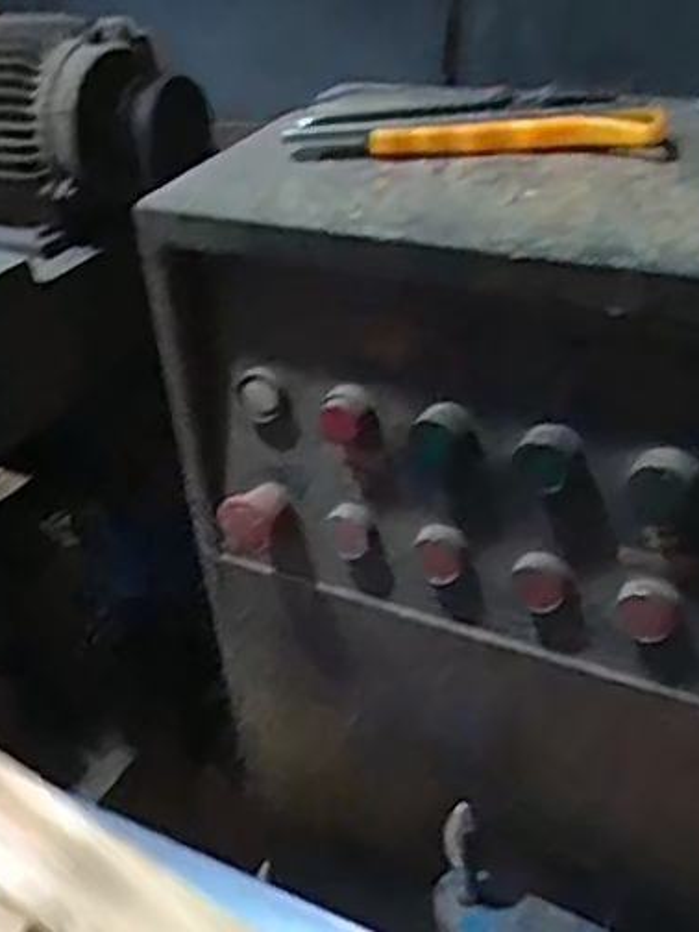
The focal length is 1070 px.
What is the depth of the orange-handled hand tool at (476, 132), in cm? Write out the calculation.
Edge pixels: (297, 149), (668, 127)
Real size across the line of sight ≈ 19.5 cm
Size in the image = √((668 − 297)² + (149 − 127)²) = 372 px
Depth = focal length × real size / size in the image = 1070 × 19.5 / 372 = 56.1 cm
